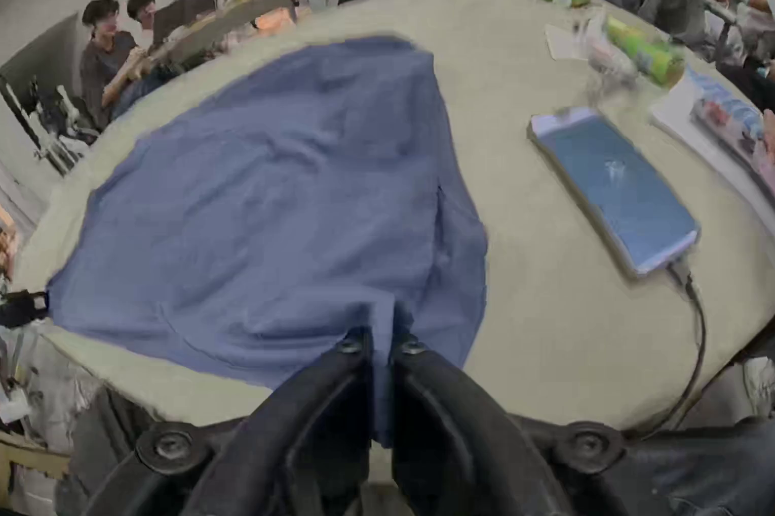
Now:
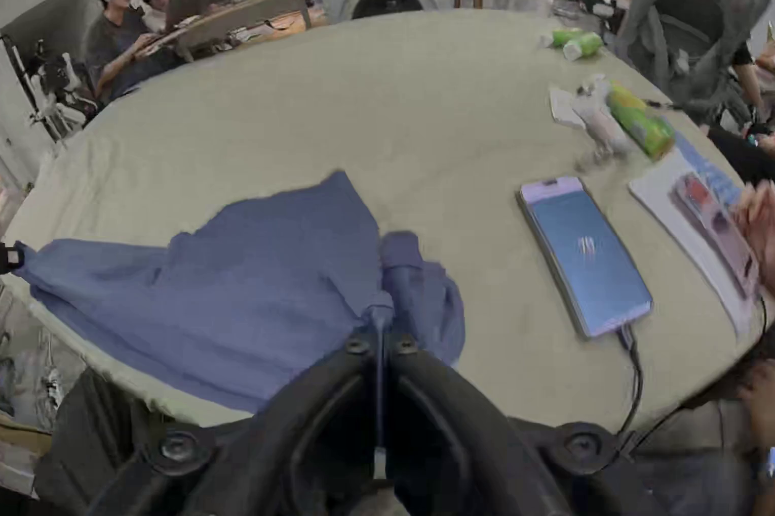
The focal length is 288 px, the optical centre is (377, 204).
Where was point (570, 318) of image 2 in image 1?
[611, 257]
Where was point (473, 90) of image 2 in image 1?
[465, 43]
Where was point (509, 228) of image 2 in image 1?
[524, 165]
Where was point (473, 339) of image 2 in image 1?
[499, 293]
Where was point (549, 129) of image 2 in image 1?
[551, 67]
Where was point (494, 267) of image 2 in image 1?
[513, 208]
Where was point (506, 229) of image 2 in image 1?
[521, 167]
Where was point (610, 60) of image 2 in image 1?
[604, 5]
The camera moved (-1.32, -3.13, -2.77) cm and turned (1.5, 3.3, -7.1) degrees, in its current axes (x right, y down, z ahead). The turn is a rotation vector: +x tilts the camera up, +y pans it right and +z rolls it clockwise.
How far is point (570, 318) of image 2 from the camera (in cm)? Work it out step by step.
In image 1: (611, 257)
Lens distortion: too large to triangulate
Estimated depth ≈ 16.7 cm
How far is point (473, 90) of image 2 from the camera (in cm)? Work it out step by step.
In image 1: (465, 43)
Lens distortion: too large to triangulate
Estimated depth ≈ 39.3 cm
